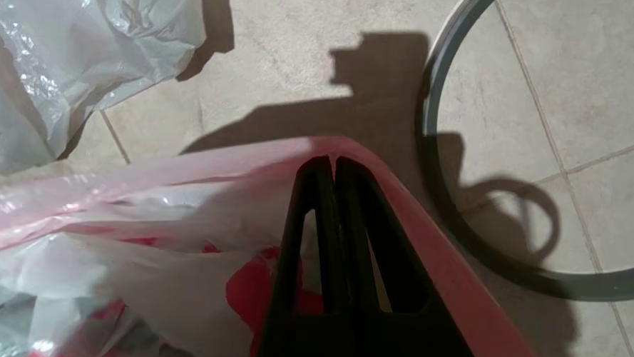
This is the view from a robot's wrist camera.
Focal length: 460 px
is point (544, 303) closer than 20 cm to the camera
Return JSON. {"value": false}
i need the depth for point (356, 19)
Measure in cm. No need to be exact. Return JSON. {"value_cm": 30}
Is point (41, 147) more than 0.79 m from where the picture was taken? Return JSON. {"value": false}
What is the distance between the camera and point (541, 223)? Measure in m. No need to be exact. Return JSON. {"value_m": 0.33}
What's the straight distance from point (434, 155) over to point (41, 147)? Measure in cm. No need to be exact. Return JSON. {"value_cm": 29}
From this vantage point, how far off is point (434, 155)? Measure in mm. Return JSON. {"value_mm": 324}
